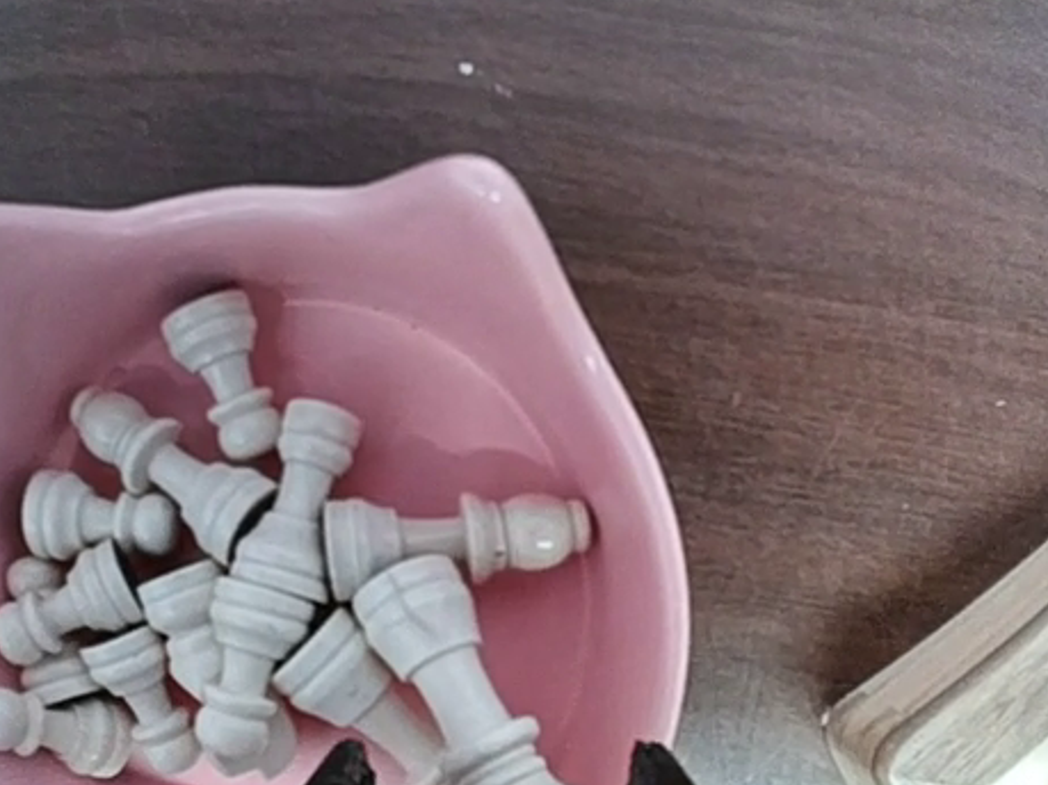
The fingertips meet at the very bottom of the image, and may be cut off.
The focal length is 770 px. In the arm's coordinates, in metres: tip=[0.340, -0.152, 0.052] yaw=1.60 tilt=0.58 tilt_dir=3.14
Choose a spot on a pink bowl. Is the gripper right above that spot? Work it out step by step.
Pink bowl: at (622, 498)
Where the gripper would land: (500, 764)
Offset right in the picture: about 0.017 m
Offset up in the picture: about 0.038 m
Picture right, in the arm's axes = (cos(yaw), sin(yaw)) = (cos(1.60), sin(1.60)) = (-0.029, 1.000)
Picture up, in the arm's axes = (-sin(yaw), cos(yaw)) = (-1.000, -0.029)
Move = offset right * picture right + offset up * picture up = 0.017 * (-0.029, 1.000) + 0.038 * (-1.000, -0.029) = (-0.038, 0.016) m
Target = tip + move = (0.340, -0.152) + (-0.038, 0.016) = (0.302, -0.136) m
Length of the move = sqrt((-0.038)^2 + 0.016^2) = 0.041 m
Lined up (within 0.02 m)? 0.041 >= 0.02, so no
